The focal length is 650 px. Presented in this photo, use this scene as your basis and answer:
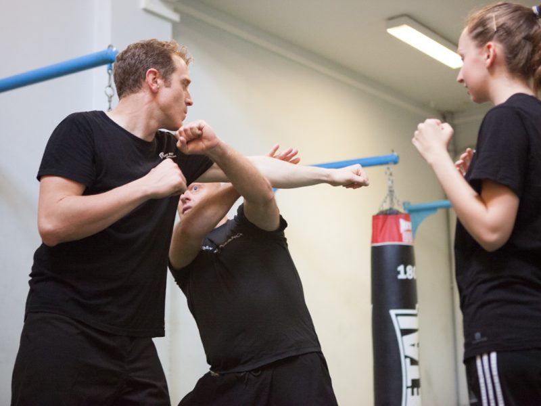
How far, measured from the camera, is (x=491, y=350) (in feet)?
4.77

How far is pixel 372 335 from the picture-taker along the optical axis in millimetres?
4414

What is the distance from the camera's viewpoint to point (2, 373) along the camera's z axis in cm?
317

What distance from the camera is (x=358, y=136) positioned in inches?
241

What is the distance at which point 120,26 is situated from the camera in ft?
12.6

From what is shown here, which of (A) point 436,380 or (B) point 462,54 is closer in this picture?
(B) point 462,54

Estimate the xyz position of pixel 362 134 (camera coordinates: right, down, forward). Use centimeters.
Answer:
(87, -64, 619)

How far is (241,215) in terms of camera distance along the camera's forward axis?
8.11ft

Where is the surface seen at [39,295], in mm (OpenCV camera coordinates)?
(-669, 267, 1894)

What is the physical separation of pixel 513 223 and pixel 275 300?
3.54 ft

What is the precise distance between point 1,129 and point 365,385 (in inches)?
150

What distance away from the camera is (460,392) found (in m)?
6.89

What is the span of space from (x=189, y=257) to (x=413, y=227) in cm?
355

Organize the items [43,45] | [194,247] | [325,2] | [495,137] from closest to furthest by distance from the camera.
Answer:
[495,137] → [194,247] → [43,45] → [325,2]

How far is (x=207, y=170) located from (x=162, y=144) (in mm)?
200

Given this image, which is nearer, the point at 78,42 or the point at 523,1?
the point at 78,42

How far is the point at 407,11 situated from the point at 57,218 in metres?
3.84

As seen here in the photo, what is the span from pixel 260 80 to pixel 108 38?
5.25 feet

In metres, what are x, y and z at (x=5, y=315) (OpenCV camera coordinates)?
(-1.31, 0.56, 3.23)

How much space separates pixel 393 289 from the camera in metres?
4.36

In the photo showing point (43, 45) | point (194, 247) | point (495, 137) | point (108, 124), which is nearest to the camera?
point (495, 137)

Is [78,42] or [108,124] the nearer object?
[108,124]

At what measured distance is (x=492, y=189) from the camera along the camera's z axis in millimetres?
1490
